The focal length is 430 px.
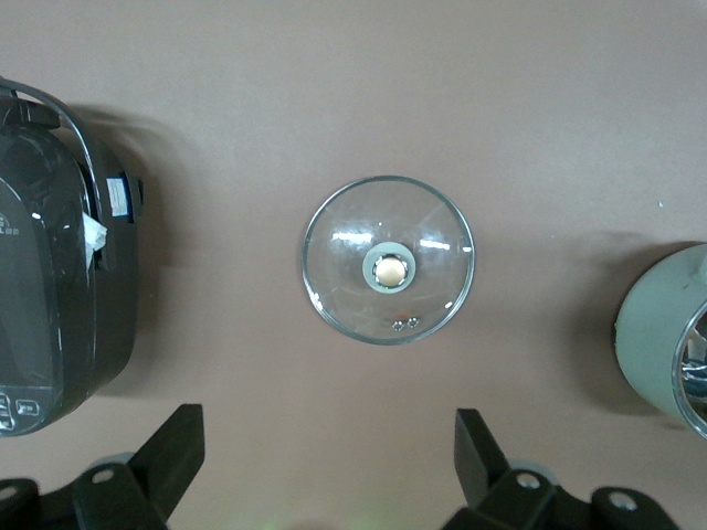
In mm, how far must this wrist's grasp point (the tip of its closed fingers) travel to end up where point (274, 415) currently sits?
525

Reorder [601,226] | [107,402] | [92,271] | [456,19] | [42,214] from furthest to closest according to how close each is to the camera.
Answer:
[107,402]
[601,226]
[456,19]
[92,271]
[42,214]

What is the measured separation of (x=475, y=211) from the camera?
1.934 feet

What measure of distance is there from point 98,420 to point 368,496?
1.431 ft

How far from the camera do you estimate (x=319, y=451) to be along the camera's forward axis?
66.0 centimetres

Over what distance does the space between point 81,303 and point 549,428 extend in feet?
2.14

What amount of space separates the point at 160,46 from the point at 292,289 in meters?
0.36

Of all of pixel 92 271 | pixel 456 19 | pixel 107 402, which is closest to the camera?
pixel 92 271

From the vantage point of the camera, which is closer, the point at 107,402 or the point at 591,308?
the point at 591,308

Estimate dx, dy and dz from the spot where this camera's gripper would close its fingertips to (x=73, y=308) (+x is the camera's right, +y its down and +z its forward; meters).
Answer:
(-0.286, -0.022, 0.280)

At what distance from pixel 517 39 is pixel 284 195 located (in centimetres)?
36.7

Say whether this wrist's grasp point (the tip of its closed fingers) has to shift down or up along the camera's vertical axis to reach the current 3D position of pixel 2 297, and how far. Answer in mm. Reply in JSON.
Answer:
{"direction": "up", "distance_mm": 35}

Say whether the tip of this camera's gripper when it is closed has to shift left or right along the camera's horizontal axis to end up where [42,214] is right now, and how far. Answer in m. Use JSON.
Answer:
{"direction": "left", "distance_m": 0.292}

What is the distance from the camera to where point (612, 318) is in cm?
61.4

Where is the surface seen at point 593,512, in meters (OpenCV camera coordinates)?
(0.054, 0.056, 0.098)

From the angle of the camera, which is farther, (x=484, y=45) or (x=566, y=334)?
(x=566, y=334)

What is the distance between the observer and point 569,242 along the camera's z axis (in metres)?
0.59

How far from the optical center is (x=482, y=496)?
0.12m

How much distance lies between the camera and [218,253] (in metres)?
0.61

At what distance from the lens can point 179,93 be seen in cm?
56.6

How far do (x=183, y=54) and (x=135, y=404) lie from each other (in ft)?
1.68

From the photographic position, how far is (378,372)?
0.64 m

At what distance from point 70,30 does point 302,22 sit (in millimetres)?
303

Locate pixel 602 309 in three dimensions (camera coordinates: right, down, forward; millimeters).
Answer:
(353, 58, 612)

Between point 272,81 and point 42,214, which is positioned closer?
point 42,214

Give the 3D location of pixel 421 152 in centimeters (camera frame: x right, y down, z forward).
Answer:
(8.7, -15.7, 57.6)

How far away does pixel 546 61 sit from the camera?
21.78 inches
